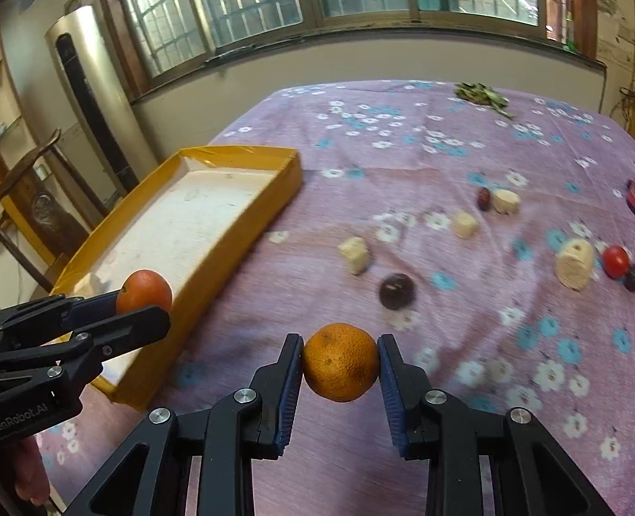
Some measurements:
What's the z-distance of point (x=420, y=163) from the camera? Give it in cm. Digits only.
30.6
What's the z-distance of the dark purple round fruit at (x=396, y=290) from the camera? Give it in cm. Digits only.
18.8
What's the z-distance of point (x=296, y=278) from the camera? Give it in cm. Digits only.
23.7
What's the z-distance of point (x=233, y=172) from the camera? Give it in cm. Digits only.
38.0
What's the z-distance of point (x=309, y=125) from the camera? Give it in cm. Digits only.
44.8
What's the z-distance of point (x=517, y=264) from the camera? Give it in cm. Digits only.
19.2
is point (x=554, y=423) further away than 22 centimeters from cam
no
